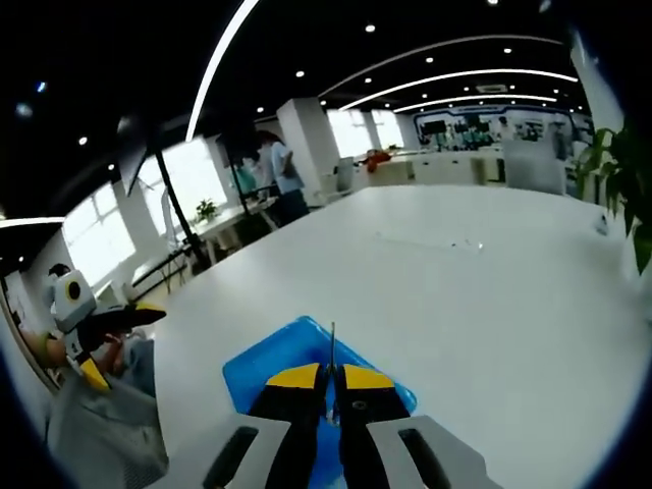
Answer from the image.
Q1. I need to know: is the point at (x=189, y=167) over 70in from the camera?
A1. Yes

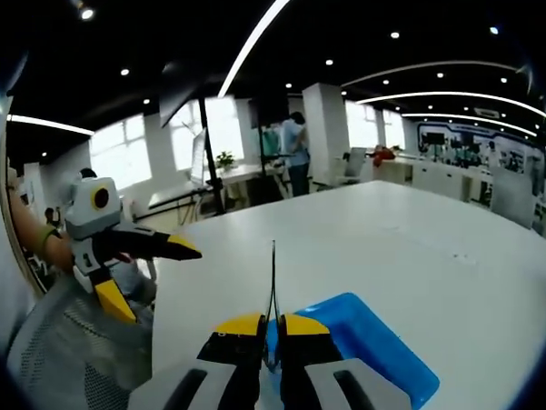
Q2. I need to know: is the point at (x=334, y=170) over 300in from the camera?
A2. No

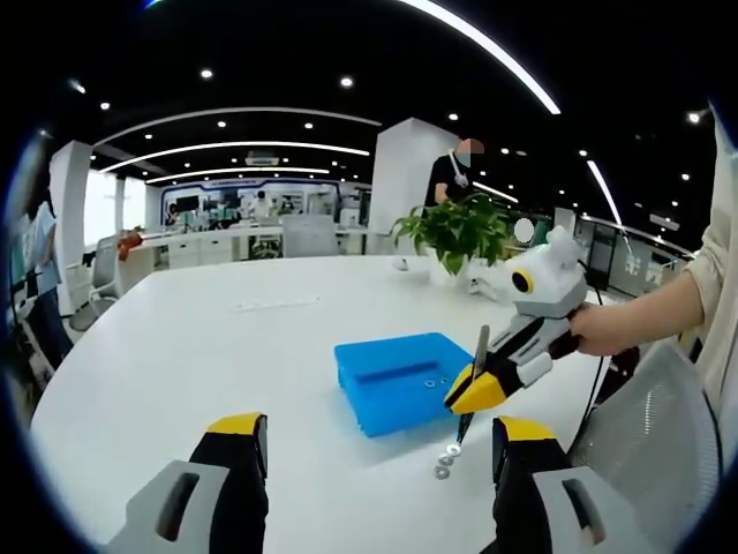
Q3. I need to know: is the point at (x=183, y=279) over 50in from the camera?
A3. No

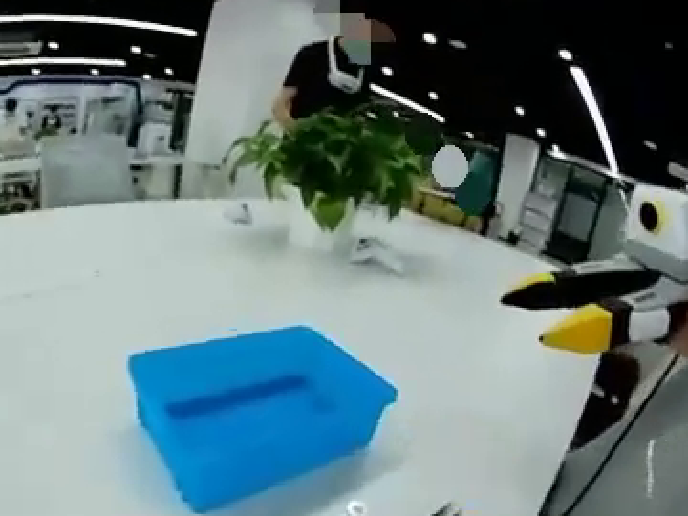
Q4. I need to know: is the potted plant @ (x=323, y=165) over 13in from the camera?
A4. Yes

